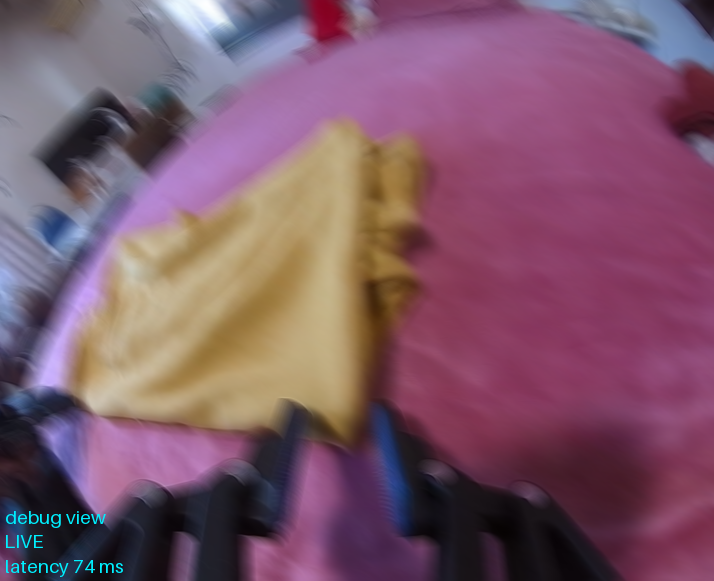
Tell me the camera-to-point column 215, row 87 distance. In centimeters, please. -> 155.2 cm.
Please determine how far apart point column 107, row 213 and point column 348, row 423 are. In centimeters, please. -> 156.2 cm.
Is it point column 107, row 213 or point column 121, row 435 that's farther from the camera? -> Point column 107, row 213.
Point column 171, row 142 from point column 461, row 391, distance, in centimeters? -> 239.0 cm.
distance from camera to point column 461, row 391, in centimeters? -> 12.6 cm.
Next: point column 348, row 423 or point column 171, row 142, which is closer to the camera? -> Point column 348, row 423.
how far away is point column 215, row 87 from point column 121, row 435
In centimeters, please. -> 210.7 cm.
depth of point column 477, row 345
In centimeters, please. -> 13.5 cm.
